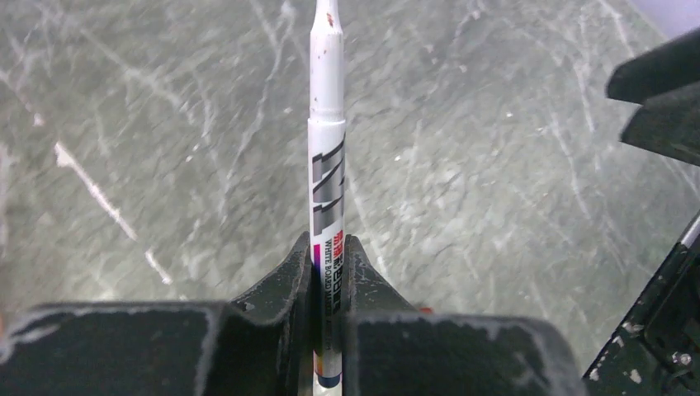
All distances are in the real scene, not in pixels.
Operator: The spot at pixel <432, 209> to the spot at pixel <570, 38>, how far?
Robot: approximately 28.2 centimeters
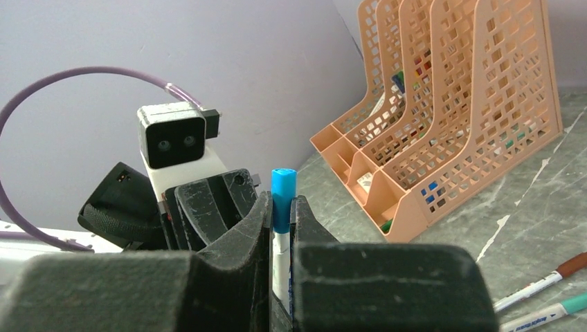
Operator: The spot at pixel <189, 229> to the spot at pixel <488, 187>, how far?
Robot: approximately 45.9 centimeters
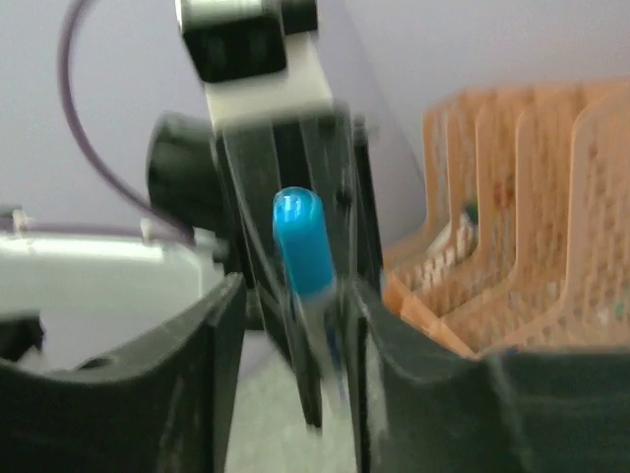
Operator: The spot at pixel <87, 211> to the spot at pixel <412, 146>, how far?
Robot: approximately 64.1 centimeters
